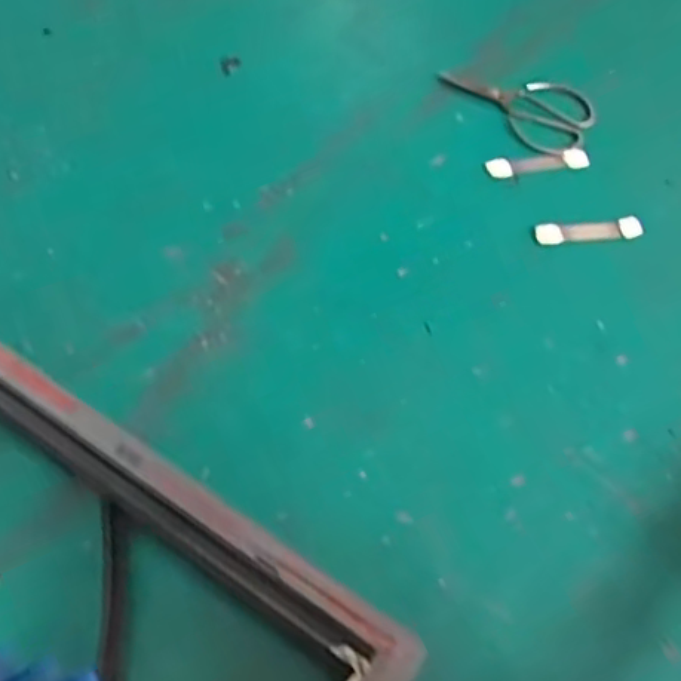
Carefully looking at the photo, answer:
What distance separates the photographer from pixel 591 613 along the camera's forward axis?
0.69 m

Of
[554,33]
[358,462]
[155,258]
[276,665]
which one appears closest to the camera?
[276,665]

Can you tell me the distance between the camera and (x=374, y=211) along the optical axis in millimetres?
896

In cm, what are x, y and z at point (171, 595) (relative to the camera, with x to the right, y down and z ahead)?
(-13.3, 20.1, 69.1)

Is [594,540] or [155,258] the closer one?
[594,540]

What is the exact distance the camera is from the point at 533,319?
0.83 meters

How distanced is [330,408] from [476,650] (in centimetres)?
23.5

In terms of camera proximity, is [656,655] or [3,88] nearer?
[656,655]

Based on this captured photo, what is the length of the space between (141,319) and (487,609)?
406 mm

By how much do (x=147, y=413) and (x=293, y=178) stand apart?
0.30 meters

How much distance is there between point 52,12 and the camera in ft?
3.41

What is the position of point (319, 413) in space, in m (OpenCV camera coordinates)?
(-0.018, 0.065, 0.774)

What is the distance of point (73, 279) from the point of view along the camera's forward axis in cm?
83.3

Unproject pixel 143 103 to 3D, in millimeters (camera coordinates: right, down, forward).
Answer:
(-214, -258, 925)

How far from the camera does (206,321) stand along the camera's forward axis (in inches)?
32.01

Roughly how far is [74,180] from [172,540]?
40.1 centimetres

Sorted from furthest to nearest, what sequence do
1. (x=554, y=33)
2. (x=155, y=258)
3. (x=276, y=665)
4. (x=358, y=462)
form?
(x=554, y=33)
(x=155, y=258)
(x=358, y=462)
(x=276, y=665)

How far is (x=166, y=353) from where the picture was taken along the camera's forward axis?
2.644 feet

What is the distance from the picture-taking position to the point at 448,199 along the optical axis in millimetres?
900

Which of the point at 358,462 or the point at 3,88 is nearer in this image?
the point at 358,462

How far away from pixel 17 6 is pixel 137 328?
50.7 centimetres

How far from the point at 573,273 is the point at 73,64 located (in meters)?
0.61

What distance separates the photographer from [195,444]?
2.501 feet
